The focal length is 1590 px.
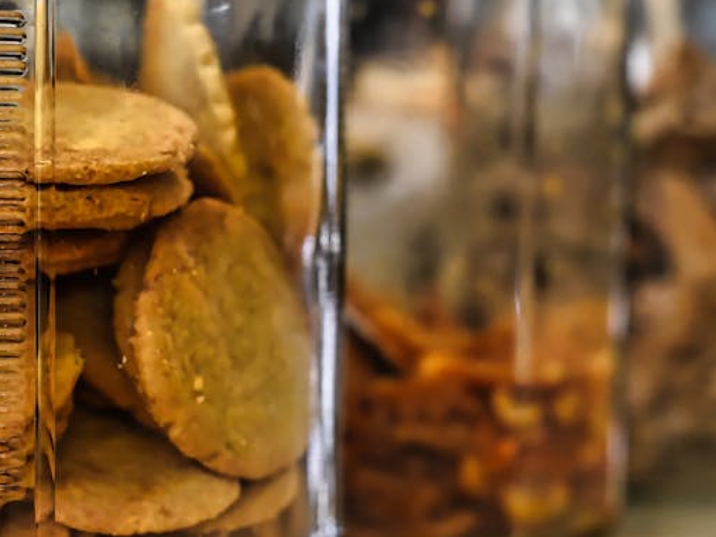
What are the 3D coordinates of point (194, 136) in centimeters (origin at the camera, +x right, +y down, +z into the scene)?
(-5, -4, 52)

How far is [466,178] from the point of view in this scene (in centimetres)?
72

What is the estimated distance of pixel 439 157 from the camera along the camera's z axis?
712 mm

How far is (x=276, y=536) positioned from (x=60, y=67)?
0.19 meters

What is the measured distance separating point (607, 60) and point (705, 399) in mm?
209

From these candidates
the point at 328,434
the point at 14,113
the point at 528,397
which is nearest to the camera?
the point at 14,113

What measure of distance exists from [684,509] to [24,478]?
49cm

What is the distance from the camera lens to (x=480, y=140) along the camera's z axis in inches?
28.3

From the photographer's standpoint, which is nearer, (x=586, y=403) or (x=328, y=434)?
(x=328, y=434)

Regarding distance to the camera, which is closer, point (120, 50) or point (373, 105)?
point (120, 50)

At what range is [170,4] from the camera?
0.53m

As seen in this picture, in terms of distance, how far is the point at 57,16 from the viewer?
0.50 metres

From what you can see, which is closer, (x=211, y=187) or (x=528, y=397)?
(x=211, y=187)

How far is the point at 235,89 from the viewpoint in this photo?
0.55 metres

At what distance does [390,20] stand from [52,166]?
264 millimetres

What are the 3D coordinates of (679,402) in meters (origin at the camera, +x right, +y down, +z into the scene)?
(0.17, 0.07, 0.86)

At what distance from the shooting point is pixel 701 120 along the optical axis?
854 millimetres

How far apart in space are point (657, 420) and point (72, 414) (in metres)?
0.43

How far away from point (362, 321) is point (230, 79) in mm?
182

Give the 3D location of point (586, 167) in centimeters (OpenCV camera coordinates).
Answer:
(11, -5, 75)

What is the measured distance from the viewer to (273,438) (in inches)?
22.1

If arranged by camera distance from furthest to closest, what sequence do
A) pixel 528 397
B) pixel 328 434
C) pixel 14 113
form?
pixel 528 397, pixel 328 434, pixel 14 113

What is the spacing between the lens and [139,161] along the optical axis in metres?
0.50
